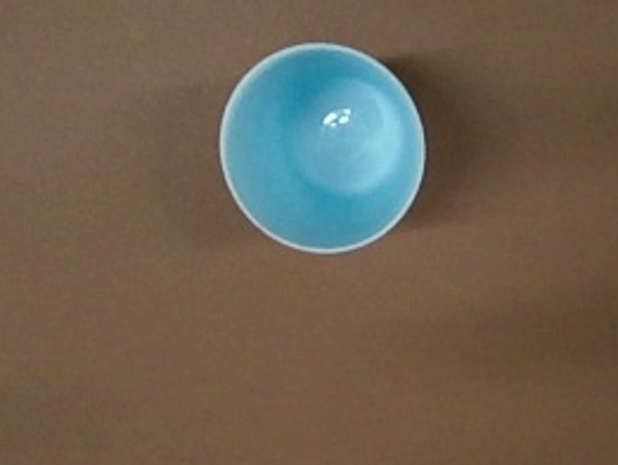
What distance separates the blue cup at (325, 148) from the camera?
Approx. 431mm.

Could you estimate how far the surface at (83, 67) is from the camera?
Approx. 443mm.

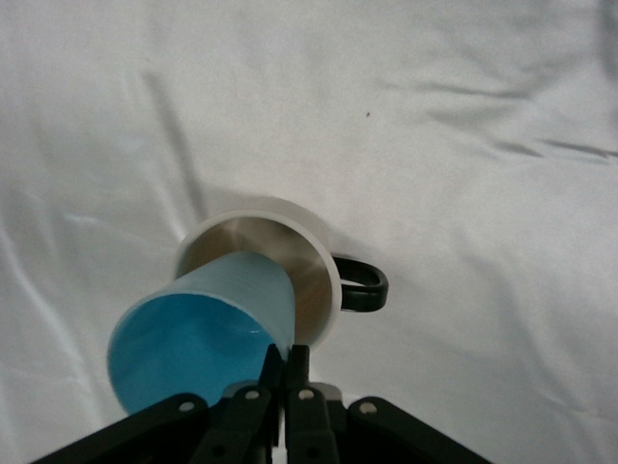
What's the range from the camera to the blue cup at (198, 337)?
Approx. 210mm.

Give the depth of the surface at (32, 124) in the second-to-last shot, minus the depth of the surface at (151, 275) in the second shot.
161mm.

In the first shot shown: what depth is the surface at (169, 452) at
Approx. 467mm.

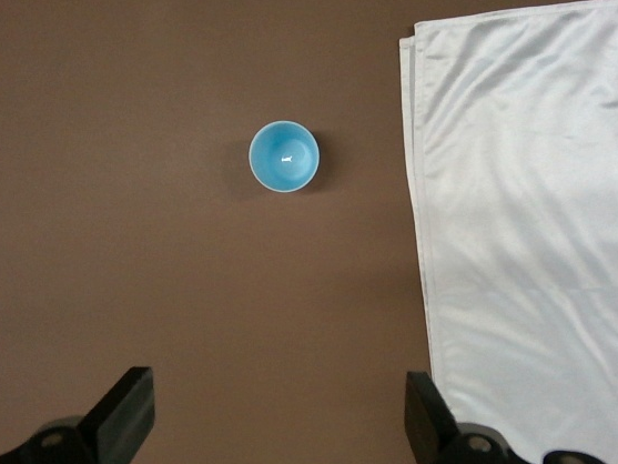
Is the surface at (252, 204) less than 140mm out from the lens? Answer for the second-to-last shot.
No.

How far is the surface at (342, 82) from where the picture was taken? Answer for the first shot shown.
Approx. 422mm.

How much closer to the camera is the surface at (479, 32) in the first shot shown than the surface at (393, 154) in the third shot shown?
125mm.

